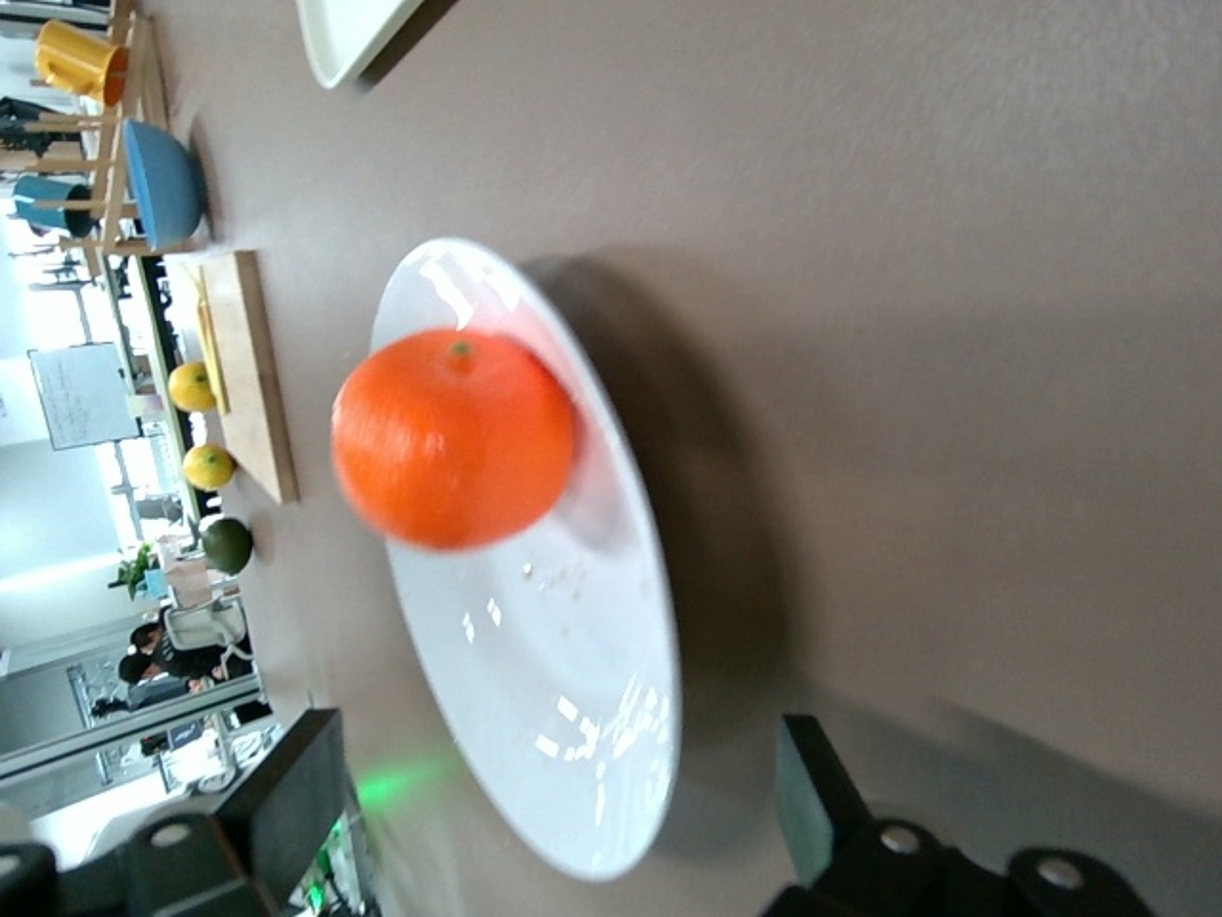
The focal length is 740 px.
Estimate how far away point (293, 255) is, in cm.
50.5
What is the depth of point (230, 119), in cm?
58.4
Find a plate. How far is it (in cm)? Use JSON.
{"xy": [541, 629], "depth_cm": 28.3}
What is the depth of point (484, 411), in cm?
20.7
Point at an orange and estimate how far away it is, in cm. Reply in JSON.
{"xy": [451, 425], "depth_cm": 20.4}
